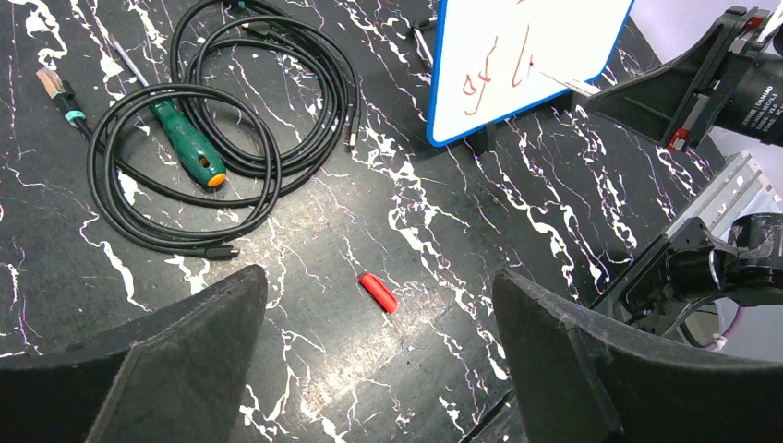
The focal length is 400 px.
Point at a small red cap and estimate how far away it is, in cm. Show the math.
Pixel: (379, 293)
Edge pixels: (362, 274), (395, 309)
Size in the image = √((395 − 362)² + (309 − 274)²) = 48 px
Physical size ≈ 4.4 cm
Depth = focal length × physical size / size in the image = 400 × 4.4 / 48 = 36.7 cm
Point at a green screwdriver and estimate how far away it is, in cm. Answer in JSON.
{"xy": [189, 152], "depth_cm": 31.9}
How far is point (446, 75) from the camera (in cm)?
35.0
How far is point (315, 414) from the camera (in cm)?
32.9
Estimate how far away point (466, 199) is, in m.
0.429
